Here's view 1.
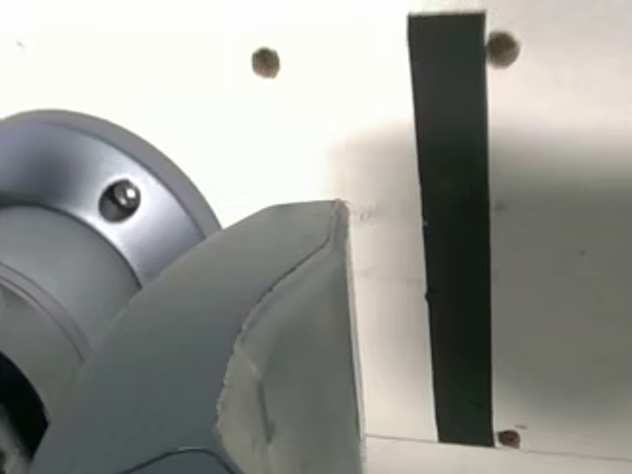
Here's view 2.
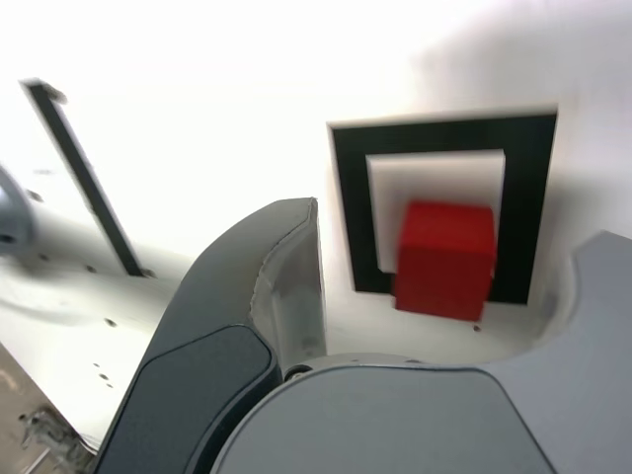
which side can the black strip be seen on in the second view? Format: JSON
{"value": "left"}
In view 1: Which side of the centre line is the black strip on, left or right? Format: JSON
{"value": "right"}
